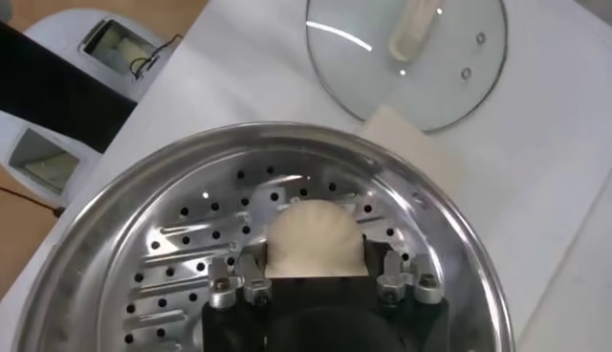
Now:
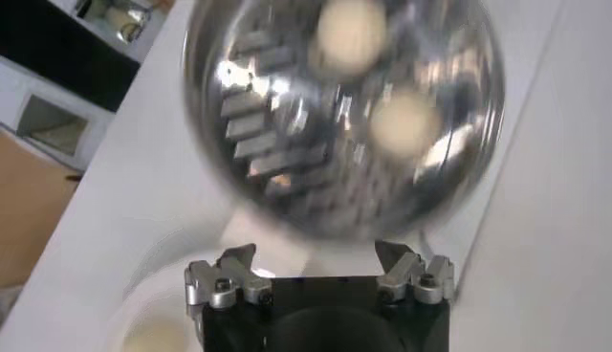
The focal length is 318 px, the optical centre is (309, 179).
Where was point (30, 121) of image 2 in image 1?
[24, 151]
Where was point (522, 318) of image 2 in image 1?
out of view
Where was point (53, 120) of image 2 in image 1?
[48, 150]
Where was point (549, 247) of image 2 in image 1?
out of view
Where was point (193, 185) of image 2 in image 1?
hidden
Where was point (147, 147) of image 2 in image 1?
hidden
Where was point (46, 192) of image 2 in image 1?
[38, 215]
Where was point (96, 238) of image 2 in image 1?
out of view
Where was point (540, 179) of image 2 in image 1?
out of view
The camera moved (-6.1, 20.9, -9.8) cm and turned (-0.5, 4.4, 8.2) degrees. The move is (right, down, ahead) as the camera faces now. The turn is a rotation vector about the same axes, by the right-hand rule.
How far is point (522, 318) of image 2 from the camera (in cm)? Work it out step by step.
Match in image 1: out of view, so can't triangulate
Depth by eye ≈ 45.4 cm
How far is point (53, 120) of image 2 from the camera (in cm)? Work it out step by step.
Match in image 1: (48, 150)
Lens distortion: small
With the camera's turn undone = (48, 150) rotated by (0.5, -4.4, -8.2) degrees = (2, 187)
Disparity in y = 187 − 120 = 67 px
Pixels from centre = 187 − 179 = 8 px
Depth = (focal length × move down − pixels from centre × move ahead) ÷ disparity = (318 × 20.9 − 8 × (-9.8)) ÷ 67 = (6646.2 − (-78.4)) ÷ 67 = 6724.6 ÷ 67 = 100.4 cm
